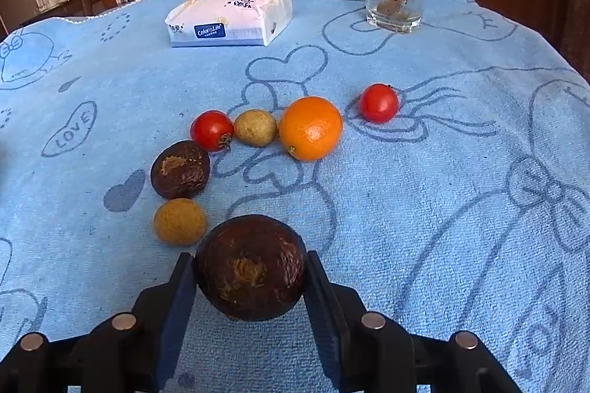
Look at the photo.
In a depth map from this camera where larger values mean farther, would the brown-yellow round fruit located at (180, 221) have a larger value than the wrinkled dark-brown fruit located at (249, 261)?
yes
A robot must accept the correct claim about distance to the camera. Which does it accept: the wrinkled dark-brown fruit located at (249, 261) is nearer or the brown-yellow round fruit located at (180, 221) is nearer?
the wrinkled dark-brown fruit is nearer
If the camera turned toward the blue cloth located at (504, 209) and badly overshot, from which edge of the view would the blue cloth located at (504, 209) leave, left or right?
left
